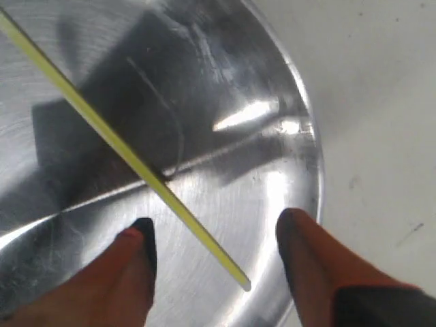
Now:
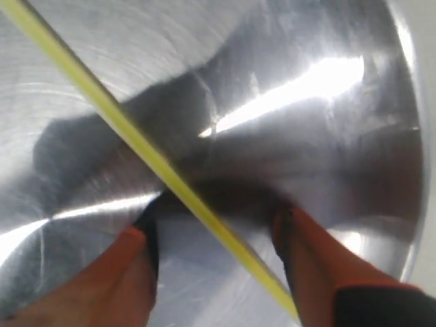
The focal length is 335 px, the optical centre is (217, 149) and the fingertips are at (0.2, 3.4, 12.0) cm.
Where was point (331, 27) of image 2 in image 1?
[257, 78]
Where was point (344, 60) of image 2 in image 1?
[267, 100]
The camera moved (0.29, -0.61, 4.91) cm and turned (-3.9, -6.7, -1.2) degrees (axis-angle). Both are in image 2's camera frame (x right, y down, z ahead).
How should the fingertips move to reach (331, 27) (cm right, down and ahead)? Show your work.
Match in image 1: (257, 78)
Lens distortion: small
Corrected for the turn = (257, 78) rotated by (3.9, 6.7, 1.2) degrees = (300, 53)
Parallax in x = 300 - 331 = -31 px
Pixels from centre = 300 - 217 = 83 px
Depth = (focal length * move right - pixels from centre * move ahead) / parallax = (335 * 0.29 - 83 * 4.91) / (-31) = (97.15 - 407.53) / (-31) = -310.38 / (-31) = 10.0 cm
Right of the camera = (x - centre x) * depth / focal length = (331 - 217) * 10.0 / 335 = 3.4 cm
Down from the camera = (y - centre y) * depth / focal length = (27 - 149) * 10.0 / 335 = -3.6 cm
From the fingertips = (right, down, depth) - fingertips = (3.4, -3.6, 10.0) - (0.2, 3.4, 12.0) = (3.2, -7.0, -2.0) cm
Would closing now pinch that exact spot? no
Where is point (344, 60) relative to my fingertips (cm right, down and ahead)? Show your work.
Match in image 1: (267, 100)
Lens distortion: small
Corrected for the turn = (267, 100) rotated by (3.9, 6.7, 1.2) degrees = (310, 76)
Parallax in x = 310 - 344 = -34 px
Pixels from centre = 310 - 217 = 93 px
Depth = (focal length * move right - pixels from centre * move ahead) / parallax = (335 * 0.29 - 93 * 4.91) / (-34) = (97.15 - 456.63) / (-34) = -359.48 / (-34) = 10.6 cm
Right of the camera = (x - centre x) * depth / focal length = (344 - 217) * 10.6 / 335 = 4.0 cm
Down from the camera = (y - centre y) * depth / focal length = (60 - 149) * 10.6 / 335 = -2.8 cm
From the fingertips = (right, down, depth) - fingertips = (4.0, -2.8, 10.6) - (0.2, 3.4, 12.0) = (3.8, -6.2, -1.4) cm
Would closing now pinch that exact spot? no
